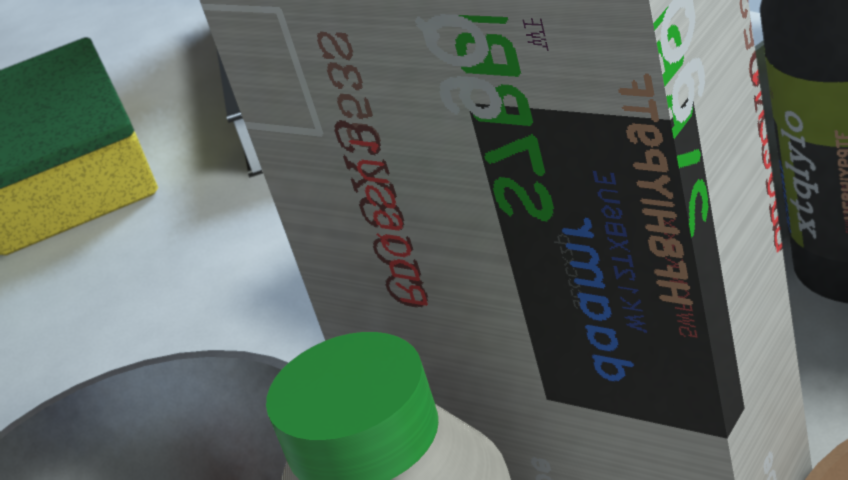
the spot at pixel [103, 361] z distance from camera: 47 centimetres.
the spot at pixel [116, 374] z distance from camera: 39 centimetres.
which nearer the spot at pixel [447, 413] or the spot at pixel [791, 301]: The spot at pixel [447, 413].
